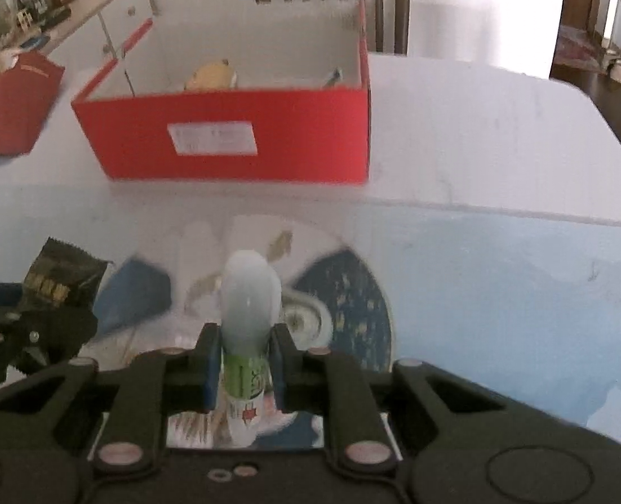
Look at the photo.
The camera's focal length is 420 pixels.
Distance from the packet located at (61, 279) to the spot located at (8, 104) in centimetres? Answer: roughly 51.7cm
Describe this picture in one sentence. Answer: A black robotic gripper has a white, bottle-like item between its fingers above a table with a blue and white printed surface, with an open red box behind it and a small dark packet to the left.
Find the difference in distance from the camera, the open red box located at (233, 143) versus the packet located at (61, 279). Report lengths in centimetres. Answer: roughly 17.4cm
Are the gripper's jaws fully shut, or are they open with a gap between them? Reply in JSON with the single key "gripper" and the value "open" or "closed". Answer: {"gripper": "open"}
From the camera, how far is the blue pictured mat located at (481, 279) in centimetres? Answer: roughly 32.0cm
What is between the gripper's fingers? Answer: a white tube-shaped item with a green band
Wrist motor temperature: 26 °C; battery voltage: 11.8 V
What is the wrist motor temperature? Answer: 26 °C
